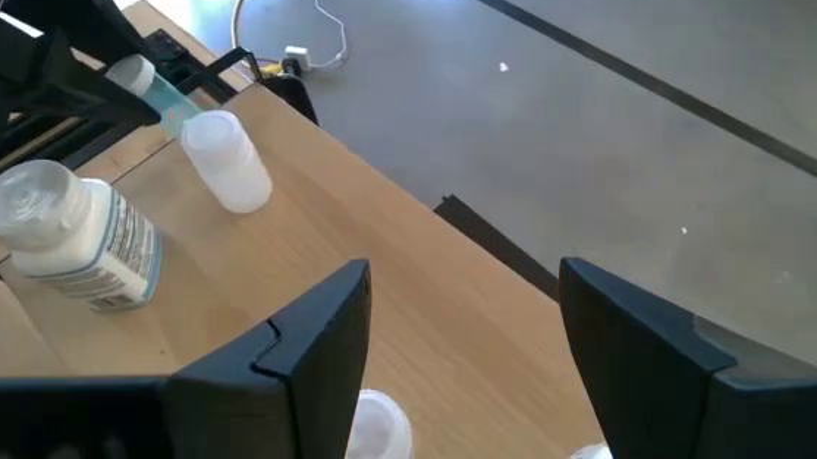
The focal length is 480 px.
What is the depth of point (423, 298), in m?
0.264
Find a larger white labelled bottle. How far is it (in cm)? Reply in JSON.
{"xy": [69, 236], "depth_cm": 21.2}
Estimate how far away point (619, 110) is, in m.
1.624
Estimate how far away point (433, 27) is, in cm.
186.7
